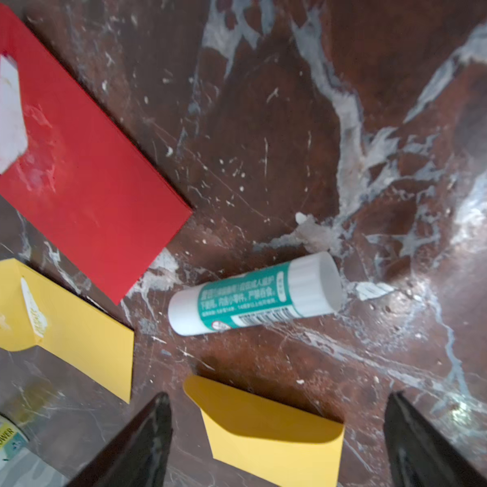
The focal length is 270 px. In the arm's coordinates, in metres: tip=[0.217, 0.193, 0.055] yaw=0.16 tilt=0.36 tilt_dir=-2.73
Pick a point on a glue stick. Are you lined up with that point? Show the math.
Glue stick: pixel (287, 291)
Where the gripper would land: (314, 302)
Error right in the image ≈ -0.008 m
Error up in the image ≈ 0.021 m
Image right, in the arm's axes = (cos(yaw), sin(yaw)) = (cos(0.16), sin(0.16)) = (0.987, 0.159)
Image up, in the arm's axes = (-sin(yaw), cos(yaw)) = (-0.159, 0.987)
Move = error right * image right + error up * image up = -0.008 * (0.987, 0.159) + 0.021 * (-0.159, 0.987) = (-0.011, 0.019) m
New position = tip + move = (0.217, 0.193) + (-0.011, 0.019) = (0.206, 0.212) m
Distance to move = sqrt((-0.011)^2 + 0.019^2) = 0.022 m
Lined up (within 0.02 m)? 0.022 >= 0.02, so no
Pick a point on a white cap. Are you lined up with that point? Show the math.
White cap: pixel (312, 276)
Where the gripper would land: (314, 302)
Error right in the image ≈ 0.001 m
Error up in the image ≈ 0.028 m
Image right, in the arm's axes = (cos(yaw), sin(yaw)) = (cos(0.16), sin(0.16)) = (0.987, 0.159)
Image up, in the arm's axes = (-sin(yaw), cos(yaw)) = (-0.159, 0.987)
Move = error right * image right + error up * image up = 0.001 * (0.987, 0.159) + 0.028 * (-0.159, 0.987) = (-0.003, 0.028) m
New position = tip + move = (0.217, 0.193) + (-0.003, 0.028) = (0.214, 0.221) m
Distance to move = sqrt((-0.003)^2 + 0.028^2) = 0.028 m
Lined up (within 0.02 m)? 0.028 >= 0.02, so no
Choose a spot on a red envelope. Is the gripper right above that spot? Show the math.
Red envelope: pixel (85, 186)
Where the gripper would land: (314, 302)
Error right in the image ≈ -0.129 m
Error up in the image ≈ 0.040 m
Image right, in the arm's axes = (cos(yaw), sin(yaw)) = (cos(0.16), sin(0.16)) = (0.987, 0.159)
Image up, in the arm's axes = (-sin(yaw), cos(yaw)) = (-0.159, 0.987)
Move = error right * image right + error up * image up = -0.129 * (0.987, 0.159) + 0.040 * (-0.159, 0.987) = (-0.134, 0.019) m
New position = tip + move = (0.217, 0.193) + (-0.134, 0.019) = (0.083, 0.212) m
Distance to move = sqrt((-0.134)^2 + 0.019^2) = 0.135 m
Lined up (within 0.02 m)? 0.135 >= 0.02, so no
